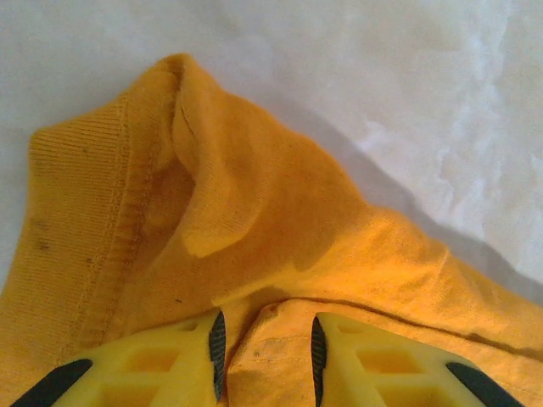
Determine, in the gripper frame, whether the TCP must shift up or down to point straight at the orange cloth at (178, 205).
In the end effector's frame, pointing straight at the orange cloth at (178, 205) requires the gripper to move up.
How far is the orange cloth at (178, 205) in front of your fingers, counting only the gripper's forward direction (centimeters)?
Along the tool axis, the orange cloth at (178, 205) sits beyond the tool tip by 0.9 cm.
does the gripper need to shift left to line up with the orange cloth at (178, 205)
yep
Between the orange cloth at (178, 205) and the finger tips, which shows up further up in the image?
In the image, the orange cloth at (178, 205) appears further up.
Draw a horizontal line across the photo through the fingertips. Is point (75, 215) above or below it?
Point (75, 215) appears above the fingertips in the photo.
